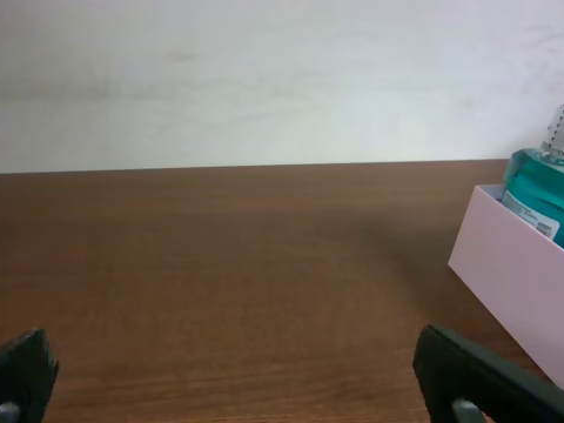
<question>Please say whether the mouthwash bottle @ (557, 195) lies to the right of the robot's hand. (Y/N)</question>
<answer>Y</answer>
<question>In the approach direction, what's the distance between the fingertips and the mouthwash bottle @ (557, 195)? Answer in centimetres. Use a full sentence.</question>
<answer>Along where the gripper points, the separation between its tips and the mouthwash bottle @ (557, 195) is 19.1 centimetres.</answer>
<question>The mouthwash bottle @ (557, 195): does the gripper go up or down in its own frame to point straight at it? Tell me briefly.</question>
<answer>It's down.</answer>
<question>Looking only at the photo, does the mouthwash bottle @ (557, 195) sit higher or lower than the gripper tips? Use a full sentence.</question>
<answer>The mouthwash bottle @ (557, 195) is higher in the photo.</answer>
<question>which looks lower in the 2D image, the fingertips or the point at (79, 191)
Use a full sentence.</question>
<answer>The fingertips are lower in the 2D image.</answer>
